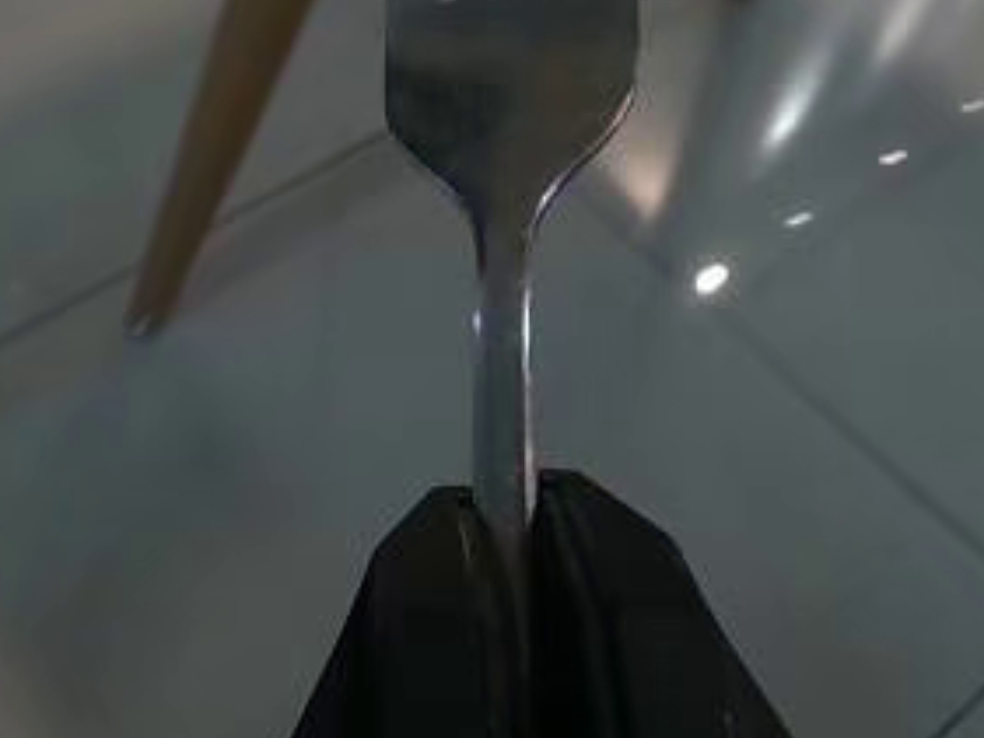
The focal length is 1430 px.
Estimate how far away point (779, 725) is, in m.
0.080
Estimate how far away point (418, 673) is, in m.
0.079
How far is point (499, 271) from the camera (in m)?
0.116
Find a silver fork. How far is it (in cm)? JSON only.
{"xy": [506, 82], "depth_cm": 12.2}
